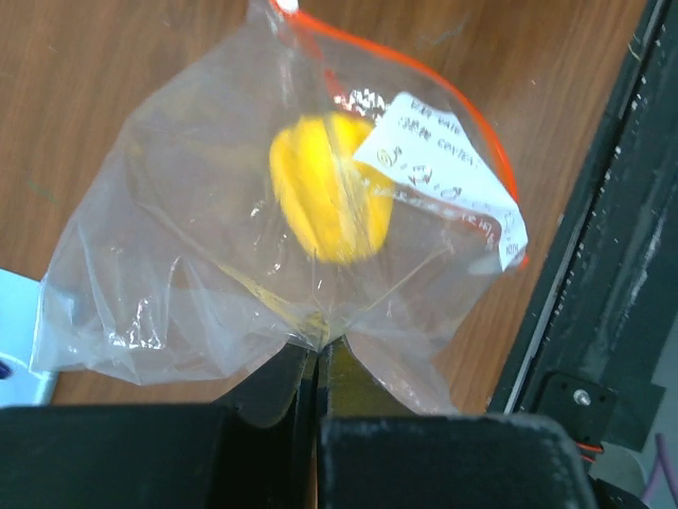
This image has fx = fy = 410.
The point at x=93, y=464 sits 3.1 centimeters from the camera.
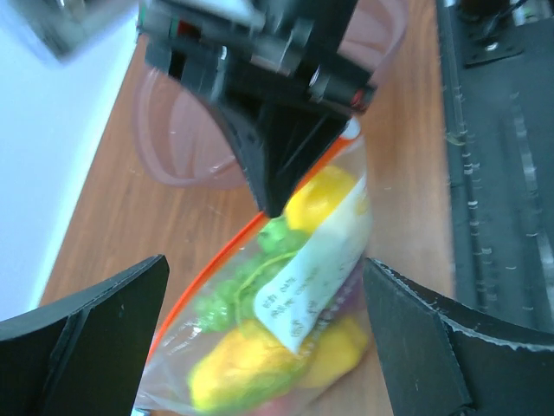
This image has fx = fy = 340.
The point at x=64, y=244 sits 66.0 centimeters from the camera.
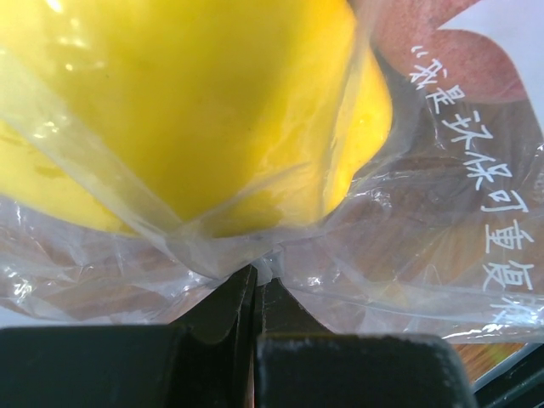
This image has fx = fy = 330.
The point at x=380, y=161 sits 13.7 centimeters from the camera.
